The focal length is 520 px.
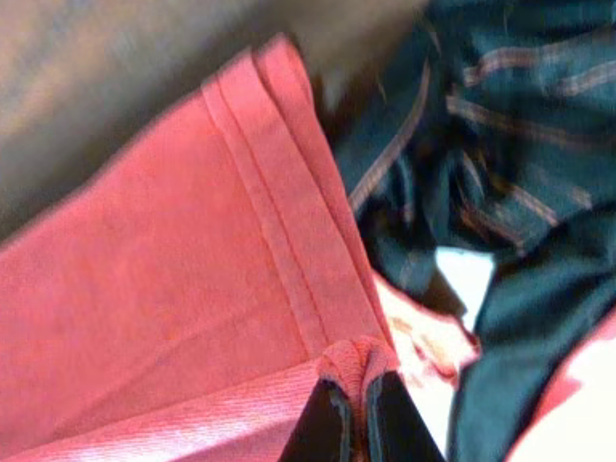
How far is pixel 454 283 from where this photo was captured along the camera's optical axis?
0.207 meters

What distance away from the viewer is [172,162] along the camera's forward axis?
0.620 feet

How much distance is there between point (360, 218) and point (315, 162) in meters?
0.029

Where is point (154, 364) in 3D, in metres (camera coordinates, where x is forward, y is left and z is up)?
(0.186, 0.052, -0.046)

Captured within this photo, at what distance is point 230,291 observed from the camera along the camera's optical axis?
0.177m

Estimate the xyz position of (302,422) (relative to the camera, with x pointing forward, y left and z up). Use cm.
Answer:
(7.3, 0.1, -2.7)

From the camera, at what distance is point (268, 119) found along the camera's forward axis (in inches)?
6.81

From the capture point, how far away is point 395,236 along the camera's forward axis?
17.9cm

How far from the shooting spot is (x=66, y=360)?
0.202 m

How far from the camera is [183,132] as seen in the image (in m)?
0.186

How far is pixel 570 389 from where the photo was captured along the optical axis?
0.205m

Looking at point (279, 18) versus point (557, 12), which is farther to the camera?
point (279, 18)

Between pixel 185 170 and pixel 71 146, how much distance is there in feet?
0.153

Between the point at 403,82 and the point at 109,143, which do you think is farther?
the point at 109,143

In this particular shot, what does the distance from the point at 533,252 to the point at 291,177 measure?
9.3 cm

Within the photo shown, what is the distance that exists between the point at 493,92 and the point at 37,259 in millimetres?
181

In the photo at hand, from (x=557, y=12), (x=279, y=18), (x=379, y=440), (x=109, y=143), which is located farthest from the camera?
(x=109, y=143)

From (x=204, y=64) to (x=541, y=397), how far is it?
18.9 centimetres

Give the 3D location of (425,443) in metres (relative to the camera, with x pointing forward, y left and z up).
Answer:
(0.066, -0.015, -0.027)

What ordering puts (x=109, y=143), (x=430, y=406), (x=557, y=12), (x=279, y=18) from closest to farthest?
1. (x=557, y=12)
2. (x=279, y=18)
3. (x=109, y=143)
4. (x=430, y=406)

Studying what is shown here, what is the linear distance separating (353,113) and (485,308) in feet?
0.317

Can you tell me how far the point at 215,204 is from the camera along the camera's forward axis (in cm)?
18.2

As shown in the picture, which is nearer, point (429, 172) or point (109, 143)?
point (429, 172)
